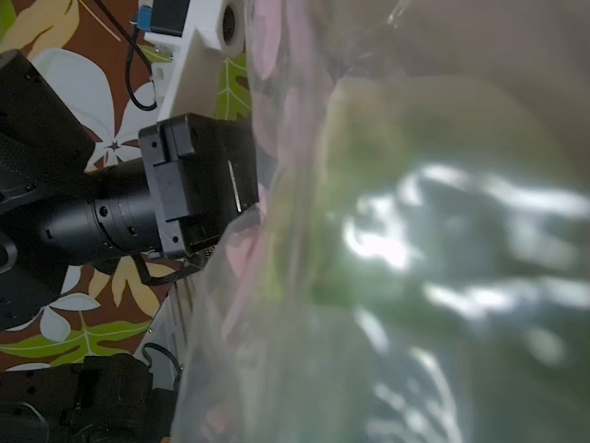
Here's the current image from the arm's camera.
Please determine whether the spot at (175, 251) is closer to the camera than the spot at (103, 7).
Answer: Yes
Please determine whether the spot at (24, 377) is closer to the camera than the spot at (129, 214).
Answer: No
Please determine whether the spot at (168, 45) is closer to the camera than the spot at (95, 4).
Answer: Yes
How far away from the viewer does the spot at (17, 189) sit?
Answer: About 0.218 meters from the camera.
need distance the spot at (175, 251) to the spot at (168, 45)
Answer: Best guess: 0.113 meters.
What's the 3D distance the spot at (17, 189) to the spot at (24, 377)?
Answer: Around 0.248 meters.
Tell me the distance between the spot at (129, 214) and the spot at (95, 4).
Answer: Just about 0.428 meters.
